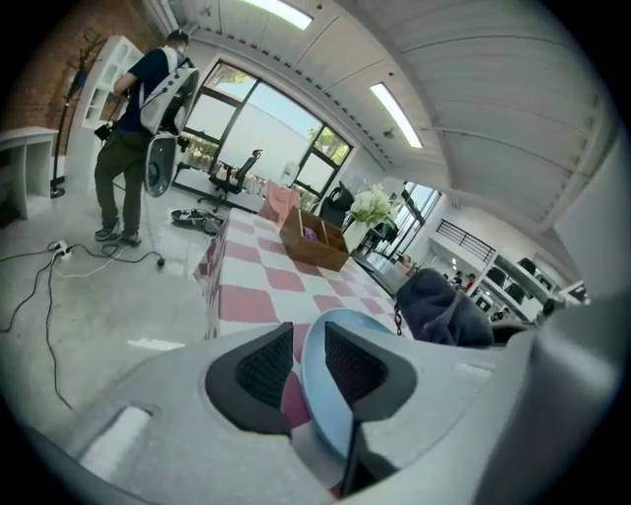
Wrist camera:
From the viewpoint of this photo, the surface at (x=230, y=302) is 19 cm away.
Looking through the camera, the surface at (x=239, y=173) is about 221 cm away.
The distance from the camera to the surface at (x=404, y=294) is 17 cm.
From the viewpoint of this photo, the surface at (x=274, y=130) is 250 cm away.
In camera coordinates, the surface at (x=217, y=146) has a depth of 225 cm.
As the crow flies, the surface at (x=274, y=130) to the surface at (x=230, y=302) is 346 cm.
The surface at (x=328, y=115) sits 250 cm from the camera.
